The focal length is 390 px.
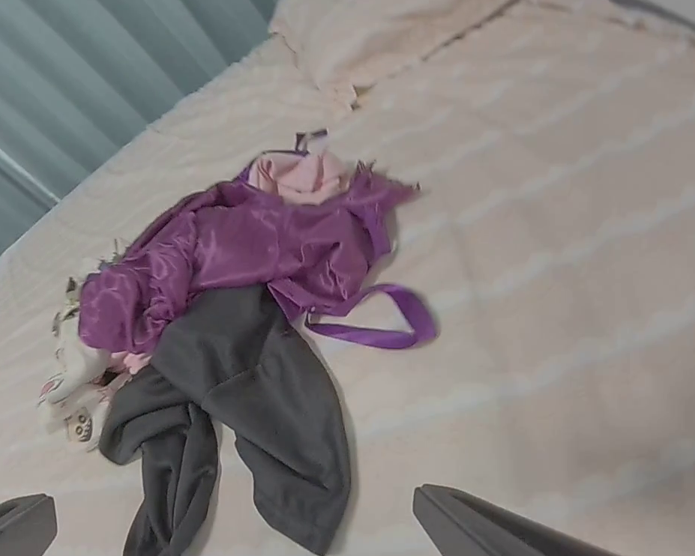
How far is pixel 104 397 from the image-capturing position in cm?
32.5

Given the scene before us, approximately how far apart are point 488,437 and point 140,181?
0.854 m

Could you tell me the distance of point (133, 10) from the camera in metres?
1.080

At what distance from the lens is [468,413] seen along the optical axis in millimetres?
244

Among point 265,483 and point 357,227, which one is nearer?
point 265,483

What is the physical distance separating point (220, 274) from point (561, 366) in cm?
27.2

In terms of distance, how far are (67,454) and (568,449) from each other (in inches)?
19.82

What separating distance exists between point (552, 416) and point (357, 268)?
17.8cm

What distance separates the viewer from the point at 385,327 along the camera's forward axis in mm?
308

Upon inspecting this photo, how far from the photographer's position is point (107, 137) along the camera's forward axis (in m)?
1.383

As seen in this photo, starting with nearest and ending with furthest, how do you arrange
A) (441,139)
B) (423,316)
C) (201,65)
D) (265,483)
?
(265,483) → (423,316) → (441,139) → (201,65)

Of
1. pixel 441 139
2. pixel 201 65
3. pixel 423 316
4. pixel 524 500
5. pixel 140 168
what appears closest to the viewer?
pixel 524 500

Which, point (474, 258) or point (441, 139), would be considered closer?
point (474, 258)

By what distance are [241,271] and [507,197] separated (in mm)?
238

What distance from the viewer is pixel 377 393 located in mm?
278

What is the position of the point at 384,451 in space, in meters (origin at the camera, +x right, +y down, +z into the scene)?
(0.029, 0.112, 0.249)

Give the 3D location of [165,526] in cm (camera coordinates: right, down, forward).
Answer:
(-13.8, 20.6, 25.7)

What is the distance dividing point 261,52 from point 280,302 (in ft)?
2.864

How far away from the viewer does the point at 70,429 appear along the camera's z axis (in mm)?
318

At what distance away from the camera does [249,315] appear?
1.036 feet

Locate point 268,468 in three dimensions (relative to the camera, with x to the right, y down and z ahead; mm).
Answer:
(-49, 132, 247)

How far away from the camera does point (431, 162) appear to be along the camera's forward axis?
40.2 centimetres

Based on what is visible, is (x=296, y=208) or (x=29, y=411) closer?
(x=296, y=208)
